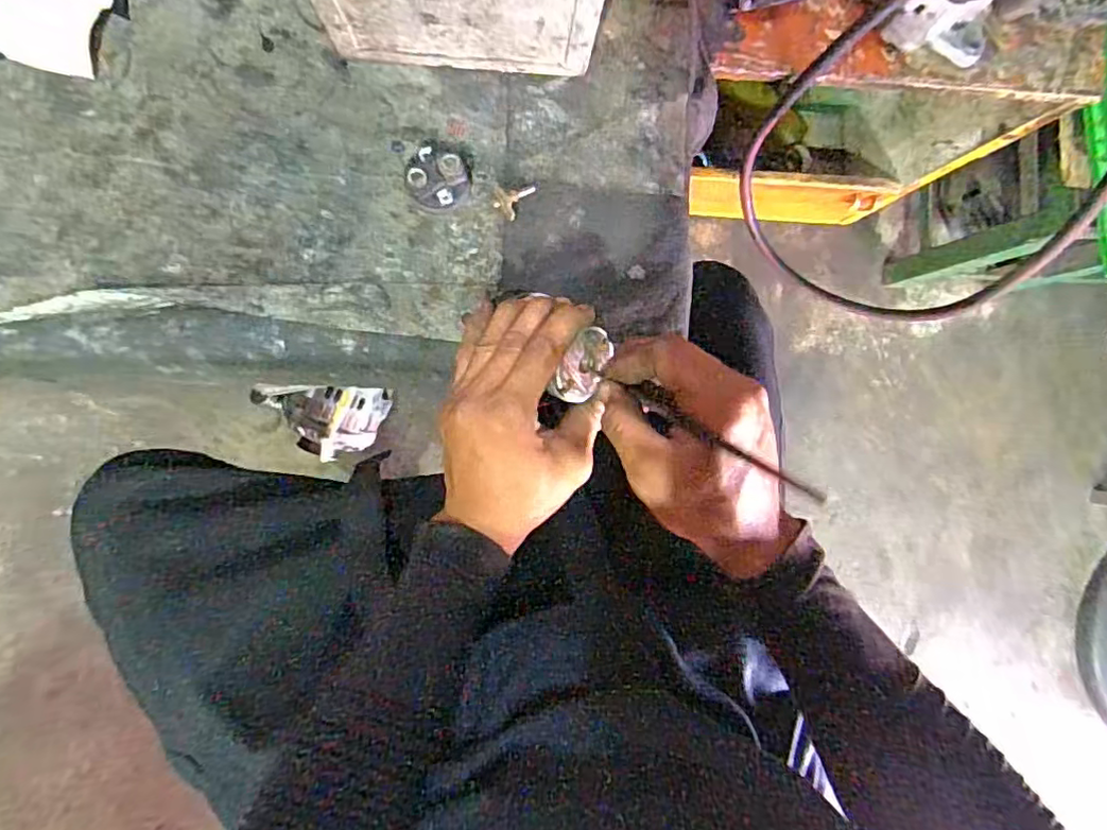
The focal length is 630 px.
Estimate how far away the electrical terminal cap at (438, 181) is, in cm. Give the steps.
Endpoints: (404, 177), (472, 177)
Physical size ≈ 5.0 cm
Apparent size = 472 - 404 = 68 px
Depth = focal length · physical size / apparent size = 630 · 5.0 / 68 = 46.3 cm
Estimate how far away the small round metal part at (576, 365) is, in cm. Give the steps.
Endpoints: (603, 329), (564, 403)
Physical size ≈ 5.4 cm
Apparent size = √((603 - 564)² + (403 - 329)²) = 84 px
Depth = focal length · physical size / apparent size = 630 · 5.4 / 84 = 40.5 cm
